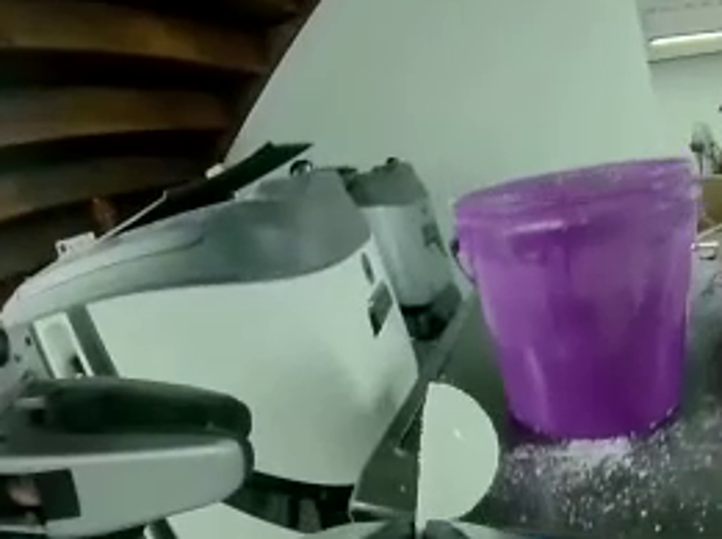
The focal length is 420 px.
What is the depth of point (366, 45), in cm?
142.6
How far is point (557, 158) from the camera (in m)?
1.46
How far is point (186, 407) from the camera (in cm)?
18.6
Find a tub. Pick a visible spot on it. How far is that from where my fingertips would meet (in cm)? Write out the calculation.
Where the fingertips would meet: pixel (393, 517), depth ~ 10.7 cm
Tub: pixel (582, 302), depth ~ 23.1 cm
Ahead = object depth - fingertip depth = 23.1 - 10.7 = 12.4 cm
Right of the fingertips ~ 10.0 cm
Down from the fingertips ~ -6.3 cm
Straight-line distance = sqrt(ahead**2 + right**2 + down**2) = sqrt(12.4**2 + 10.0**2 + (-6.3)**2) = 17.1 cm
